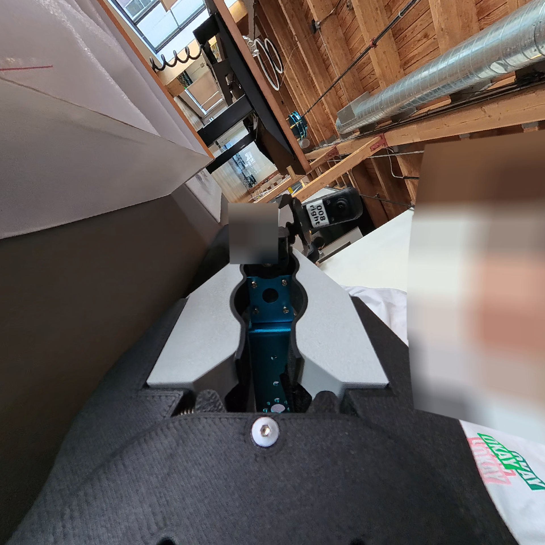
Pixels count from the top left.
Input: Tell me how far into the scene the spot at (297,17) sits, measured from the camera.
A. 1326 centimetres
B. 476 centimetres
C. 285 centimetres
D. 794 centimetres
Output: B
Input: Give me the depth of the spot at (429,57).
A. 288 centimetres
B. 477 centimetres
Output: A
Input: What's the distance to the spot at (373,104) from the camera position?
A. 167 centimetres
B. 328 centimetres
C. 642 centimetres
Output: B
Input: How far do you reckon the spot at (297,17) is from the spot at (530,46)?
A. 2454 centimetres
B. 520 centimetres
C. 1130 centimetres
Output: B
Input: What distance separates the spot at (41,182) from the camera?
A. 25 centimetres
B. 41 centimetres
C. 15 centimetres
D. 10 centimetres
Output: D
Input: How far off is the spot at (250,408) from whoever took this picture?
A. 41 centimetres
B. 89 centimetres
C. 8 centimetres
D. 18 centimetres
Output: D
Input: If I'm looking through this camera, how far away is the spot at (502,124)?
A. 354 centimetres
B. 201 centimetres
Output: B
Input: I want to know how far the spot at (530,46) is from the camera.
A. 147 centimetres
B. 226 centimetres
Output: A
